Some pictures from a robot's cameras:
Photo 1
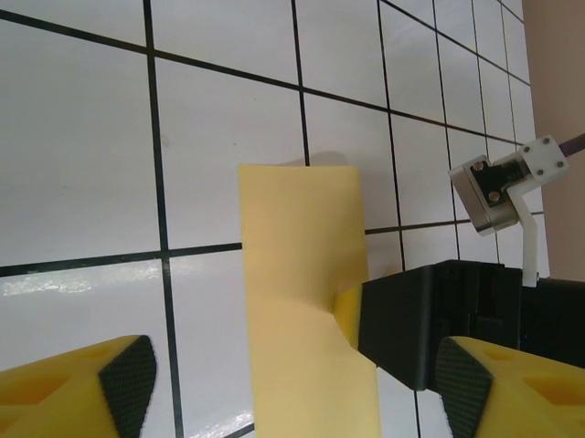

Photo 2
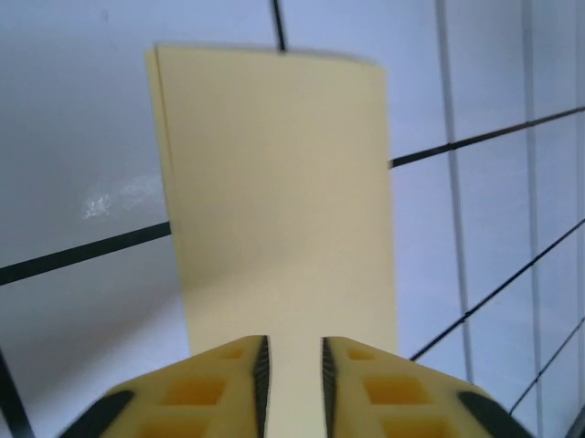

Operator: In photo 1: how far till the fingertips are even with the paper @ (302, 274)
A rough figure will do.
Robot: Around 122 mm.
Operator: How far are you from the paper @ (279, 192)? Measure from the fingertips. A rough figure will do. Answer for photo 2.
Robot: Around 56 mm.
